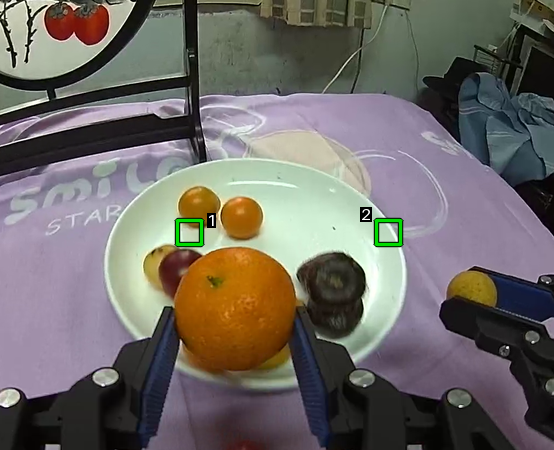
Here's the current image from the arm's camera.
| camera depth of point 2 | 302 millimetres |
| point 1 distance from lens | 311 millimetres |
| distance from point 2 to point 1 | 187 millimetres |
